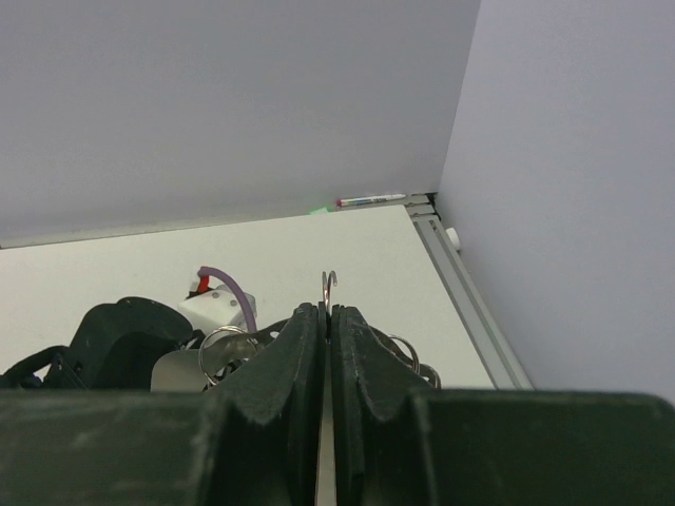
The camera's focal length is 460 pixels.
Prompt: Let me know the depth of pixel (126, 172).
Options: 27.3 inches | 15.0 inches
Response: 27.3 inches

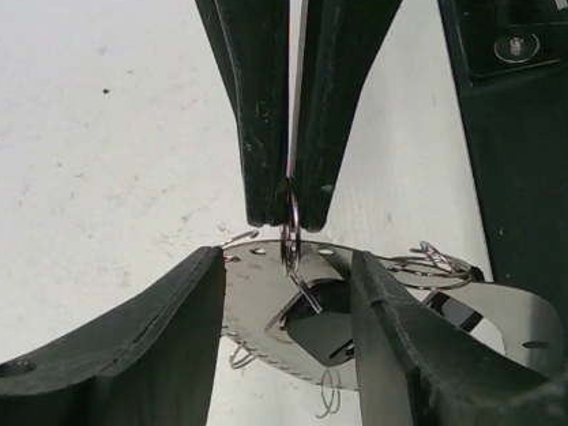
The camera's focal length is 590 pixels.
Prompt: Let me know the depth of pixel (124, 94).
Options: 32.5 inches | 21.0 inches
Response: 21.0 inches

